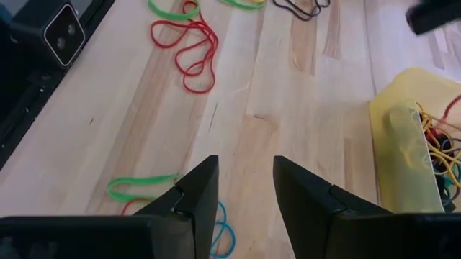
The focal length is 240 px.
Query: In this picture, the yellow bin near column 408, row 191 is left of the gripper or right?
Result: Right
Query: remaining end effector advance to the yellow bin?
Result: 0.107 m
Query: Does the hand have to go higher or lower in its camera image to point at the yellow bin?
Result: Down
